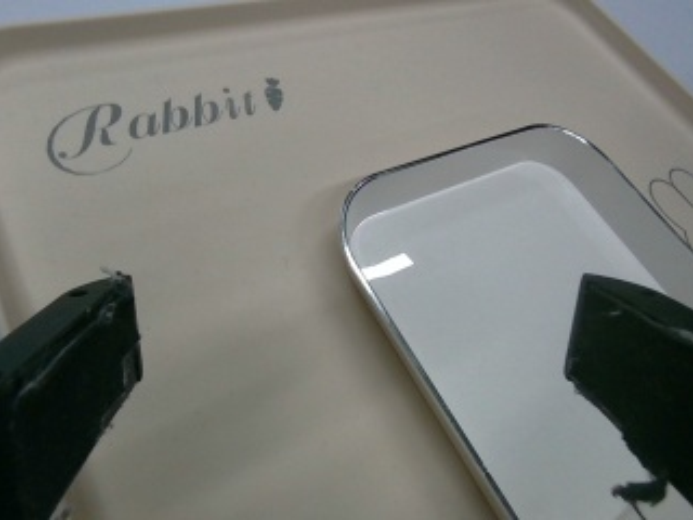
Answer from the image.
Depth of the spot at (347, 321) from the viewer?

Estimated at 17 centimetres.

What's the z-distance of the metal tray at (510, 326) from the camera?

Depth: 19 centimetres.

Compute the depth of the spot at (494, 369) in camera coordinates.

Depth: 18 centimetres.

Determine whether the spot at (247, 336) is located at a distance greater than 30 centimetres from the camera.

nope

